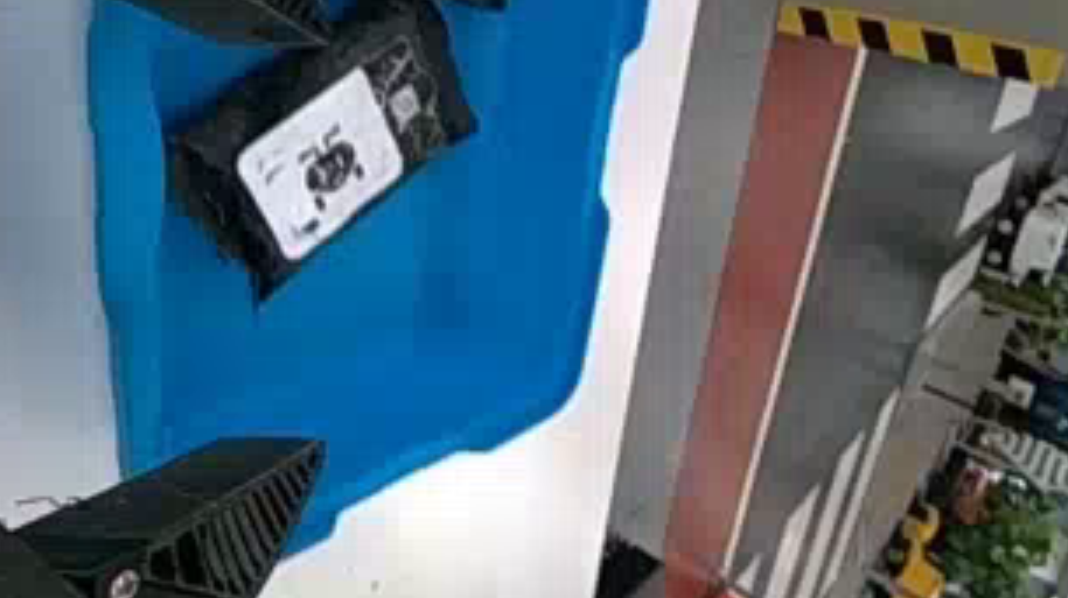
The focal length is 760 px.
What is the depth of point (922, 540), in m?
9.424
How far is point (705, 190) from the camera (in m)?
2.359
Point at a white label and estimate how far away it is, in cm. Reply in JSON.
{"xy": [323, 162], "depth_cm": 29.7}
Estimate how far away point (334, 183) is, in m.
0.305
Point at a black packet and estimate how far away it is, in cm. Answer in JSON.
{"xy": [341, 117], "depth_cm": 29.8}
